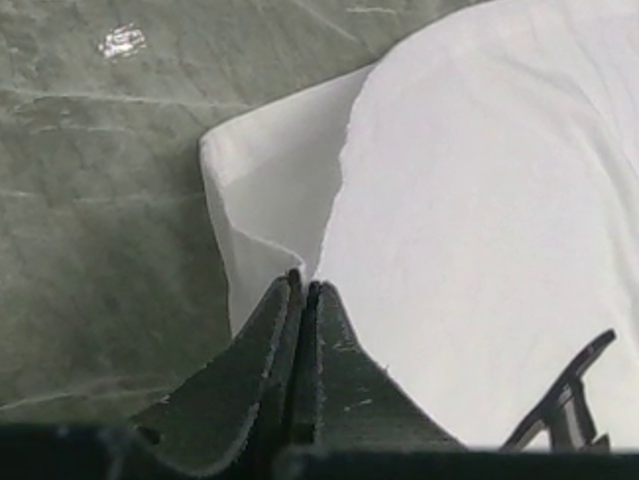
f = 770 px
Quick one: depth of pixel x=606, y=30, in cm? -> Roughly 46.4 centimeters
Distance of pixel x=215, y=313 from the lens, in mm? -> Roughly 296 millimeters
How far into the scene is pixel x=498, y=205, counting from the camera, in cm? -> Roughly 39.3 centimeters
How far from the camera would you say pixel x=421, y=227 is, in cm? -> Roughly 36.0 centimeters
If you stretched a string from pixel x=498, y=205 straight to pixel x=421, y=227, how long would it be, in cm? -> Roughly 5.6 centimeters
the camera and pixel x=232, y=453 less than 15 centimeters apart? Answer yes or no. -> Yes
